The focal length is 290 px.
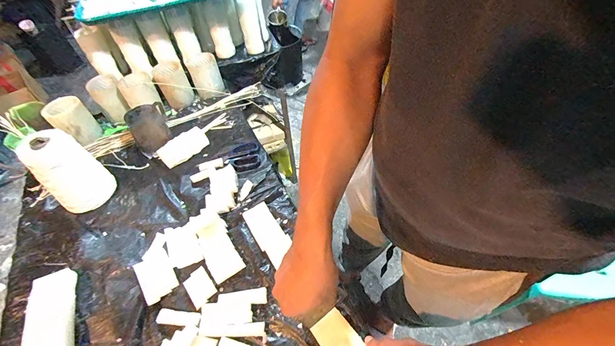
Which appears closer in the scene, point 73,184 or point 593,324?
point 593,324

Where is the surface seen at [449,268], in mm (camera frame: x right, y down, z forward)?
(211, 143, 428)

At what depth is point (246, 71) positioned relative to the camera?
3.410ft

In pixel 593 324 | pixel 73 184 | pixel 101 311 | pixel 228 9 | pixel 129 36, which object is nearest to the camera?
pixel 593 324

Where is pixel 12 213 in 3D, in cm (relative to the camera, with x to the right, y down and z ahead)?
(-200.9, 27.6, 196.4)

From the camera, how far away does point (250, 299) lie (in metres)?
0.546

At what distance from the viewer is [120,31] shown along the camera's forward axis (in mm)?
803

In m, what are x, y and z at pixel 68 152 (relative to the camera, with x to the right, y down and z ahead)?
(-0.543, -0.047, 0.656)

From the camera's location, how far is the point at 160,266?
597 millimetres

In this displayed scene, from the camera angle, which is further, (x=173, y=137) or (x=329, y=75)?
(x=173, y=137)

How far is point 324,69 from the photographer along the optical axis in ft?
1.122

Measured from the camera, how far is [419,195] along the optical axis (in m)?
0.306

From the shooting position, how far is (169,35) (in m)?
0.932

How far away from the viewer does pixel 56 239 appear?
2.177ft

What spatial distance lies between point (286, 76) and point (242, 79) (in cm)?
106.6

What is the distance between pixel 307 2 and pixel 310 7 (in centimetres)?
7.4

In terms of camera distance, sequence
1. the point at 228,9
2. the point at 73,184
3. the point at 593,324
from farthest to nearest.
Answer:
1. the point at 228,9
2. the point at 73,184
3. the point at 593,324

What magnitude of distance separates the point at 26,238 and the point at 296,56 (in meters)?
1.858

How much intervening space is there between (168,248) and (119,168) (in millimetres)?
335

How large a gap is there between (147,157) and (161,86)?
22.2cm

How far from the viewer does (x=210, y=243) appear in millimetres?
628

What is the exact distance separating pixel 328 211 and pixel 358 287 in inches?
41.28

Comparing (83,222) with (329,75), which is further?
(83,222)
